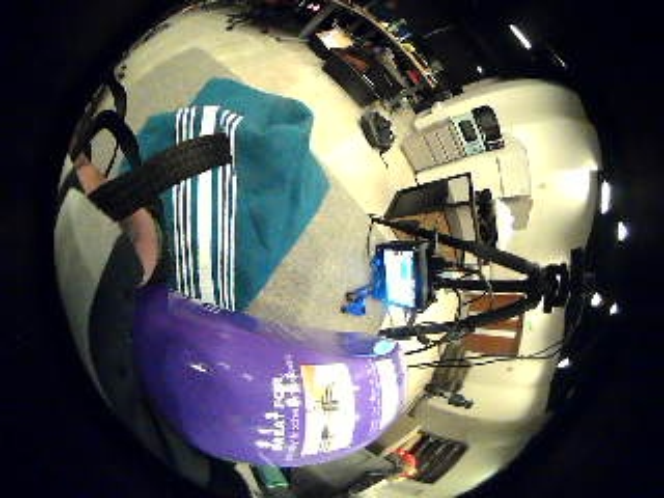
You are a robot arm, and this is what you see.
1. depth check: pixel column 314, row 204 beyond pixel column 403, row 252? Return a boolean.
False
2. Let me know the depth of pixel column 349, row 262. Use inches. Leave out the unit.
11.3
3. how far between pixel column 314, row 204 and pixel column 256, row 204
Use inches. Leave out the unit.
3.8
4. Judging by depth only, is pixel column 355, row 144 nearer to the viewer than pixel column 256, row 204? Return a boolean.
False
